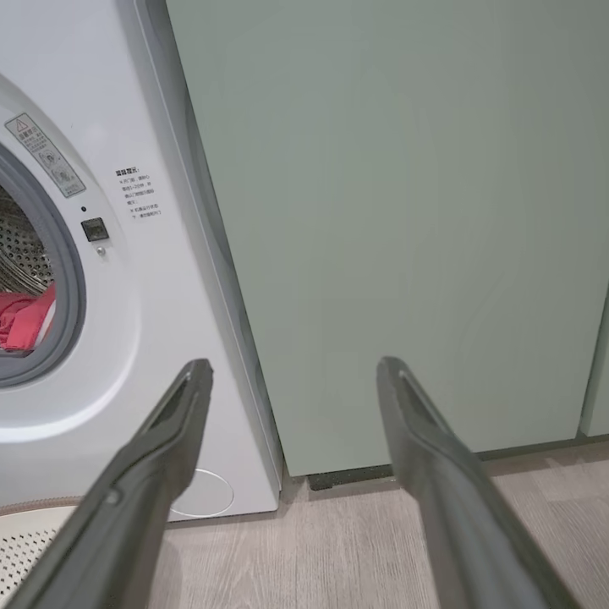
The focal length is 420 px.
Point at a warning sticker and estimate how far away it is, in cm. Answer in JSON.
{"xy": [135, 180], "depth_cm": 39.8}
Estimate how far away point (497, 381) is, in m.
0.549
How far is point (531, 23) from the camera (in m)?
0.351
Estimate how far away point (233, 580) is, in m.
0.605
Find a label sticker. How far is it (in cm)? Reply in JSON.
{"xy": [23, 128], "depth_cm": 39.1}
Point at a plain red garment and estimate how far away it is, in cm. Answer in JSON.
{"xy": [8, 314], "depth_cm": 60.2}
